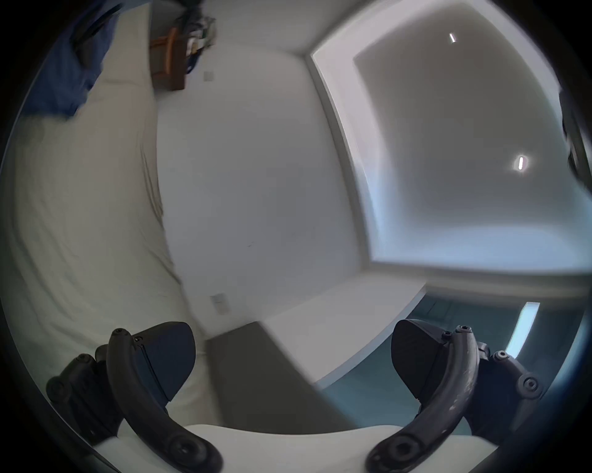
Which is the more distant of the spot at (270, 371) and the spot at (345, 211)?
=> The spot at (345, 211).
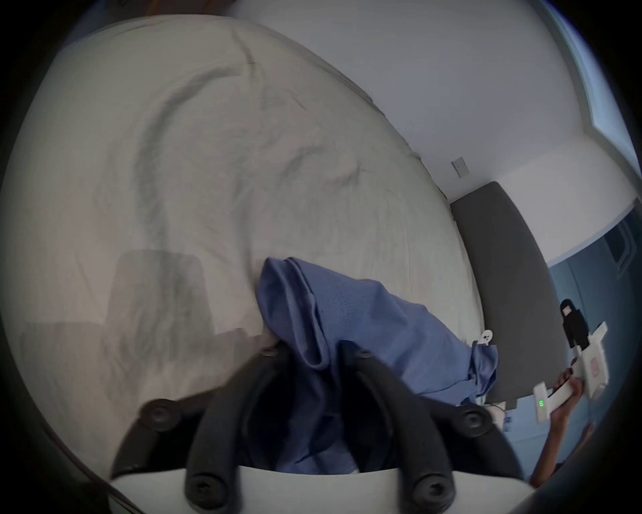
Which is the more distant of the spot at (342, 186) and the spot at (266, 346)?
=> The spot at (342, 186).
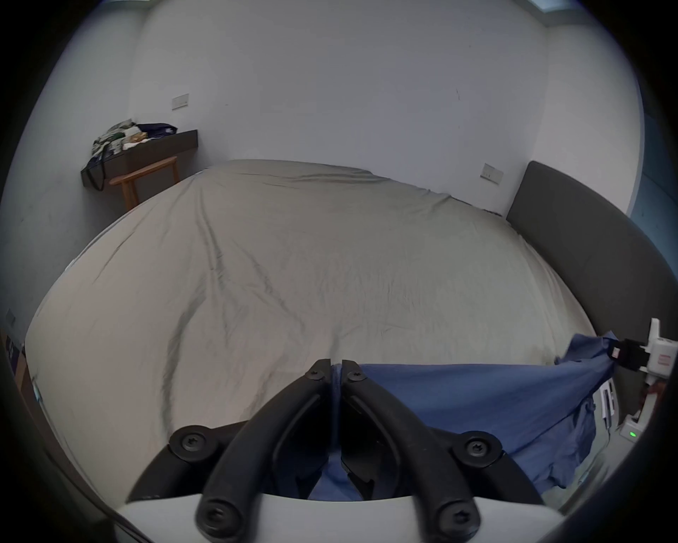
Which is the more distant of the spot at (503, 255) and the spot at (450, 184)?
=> The spot at (450, 184).
